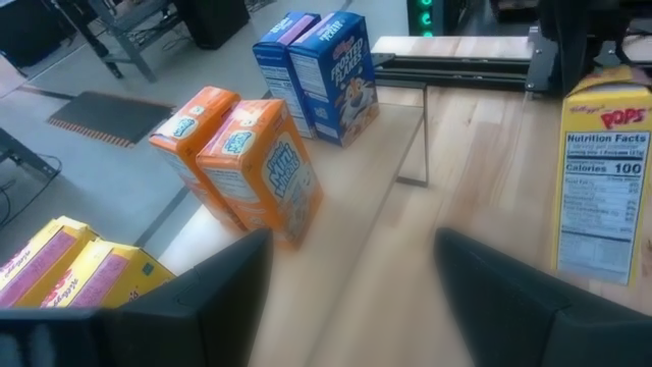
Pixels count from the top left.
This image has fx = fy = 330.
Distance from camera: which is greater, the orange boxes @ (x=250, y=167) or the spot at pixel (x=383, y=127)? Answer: spot at pixel (x=383, y=127)
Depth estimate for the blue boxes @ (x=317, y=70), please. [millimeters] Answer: 306
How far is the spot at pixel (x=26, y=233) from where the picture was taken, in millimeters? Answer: 2085
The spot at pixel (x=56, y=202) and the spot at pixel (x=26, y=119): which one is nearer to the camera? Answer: spot at pixel (x=56, y=202)
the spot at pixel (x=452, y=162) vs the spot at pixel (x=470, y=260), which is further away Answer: spot at pixel (x=452, y=162)
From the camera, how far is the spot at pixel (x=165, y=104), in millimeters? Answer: 2748
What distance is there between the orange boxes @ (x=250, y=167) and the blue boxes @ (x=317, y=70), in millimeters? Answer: 128
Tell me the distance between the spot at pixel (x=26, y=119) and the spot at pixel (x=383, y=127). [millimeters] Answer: 4242
